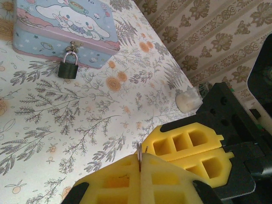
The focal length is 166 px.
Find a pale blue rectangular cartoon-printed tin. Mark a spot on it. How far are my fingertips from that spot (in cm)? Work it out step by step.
Where the fingertips would meet: at (140, 162), depth ~ 9.4 cm
Pale blue rectangular cartoon-printed tin: at (55, 23), depth ~ 26.0 cm
Forward = object depth - fingertip depth = 26.0 - 9.4 = 16.6 cm
Right of the fingertips ~ -13.1 cm
Down from the fingertips ~ -15.9 cm
Distance = sqrt(forward**2 + right**2 + down**2) = sqrt(16.6**2 + (-13.1)**2 + (-15.9)**2) = 26.5 cm
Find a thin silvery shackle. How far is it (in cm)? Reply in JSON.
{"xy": [76, 56], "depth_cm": 30.5}
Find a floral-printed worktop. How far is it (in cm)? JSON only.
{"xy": [38, 127], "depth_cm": 25.5}
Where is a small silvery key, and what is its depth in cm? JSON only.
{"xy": [140, 154], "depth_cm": 8.8}
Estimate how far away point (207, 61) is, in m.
0.638
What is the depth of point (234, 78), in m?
0.612
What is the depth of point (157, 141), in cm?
11.1
